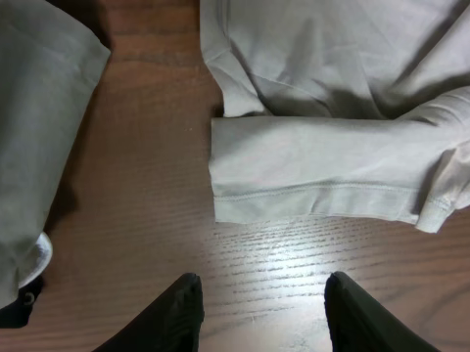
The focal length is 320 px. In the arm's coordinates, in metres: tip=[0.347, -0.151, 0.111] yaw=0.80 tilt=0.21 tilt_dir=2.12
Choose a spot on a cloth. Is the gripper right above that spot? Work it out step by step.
Cloth: at (28, 58)
Going straight down, the gripper lands at: (254, 181)
Error right in the image ≈ -0.109 m
Error up in the image ≈ 0.072 m
Image right, in the arm's axes = (cos(yaw), sin(yaw)) = (cos(0.80), sin(0.80)) = (0.697, 0.717)
Image up, in the arm's axes = (-sin(yaw), cos(yaw)) = (-0.717, 0.697)
Move = error right · image right + error up · image up = -0.109 · (0.697, 0.717) + 0.072 · (-0.717, 0.697) = (-0.128, -0.028) m
Target = tip + move = (0.347, -0.151) + (-0.128, -0.028) = (0.219, -0.179) m
Length of the move = √((-0.128)² + (-0.028)²) = 0.131 m
Lined up (within 0.02 m)? 0.131 ≥ 0.02, so no
